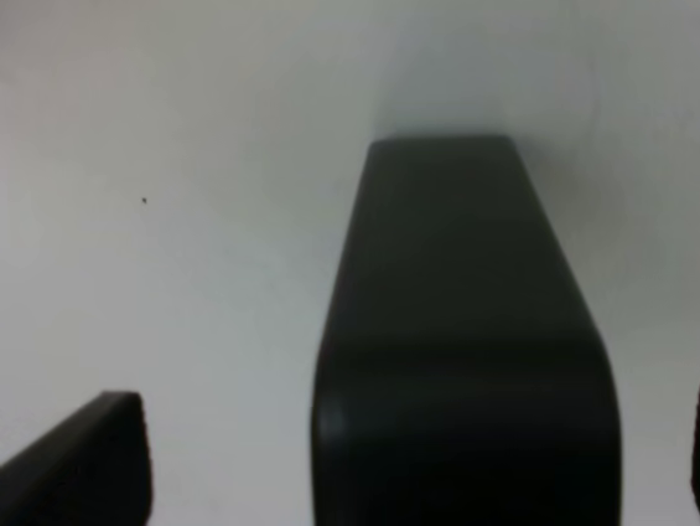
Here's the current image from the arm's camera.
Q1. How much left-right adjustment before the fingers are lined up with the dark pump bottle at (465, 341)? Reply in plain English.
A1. 0.3 centimetres to the right or so.

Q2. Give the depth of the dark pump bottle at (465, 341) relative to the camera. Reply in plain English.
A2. Roughly 8.3 centimetres from the viewpoint.

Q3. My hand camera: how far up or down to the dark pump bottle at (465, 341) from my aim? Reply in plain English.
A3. Offset is 3.1 centimetres up.

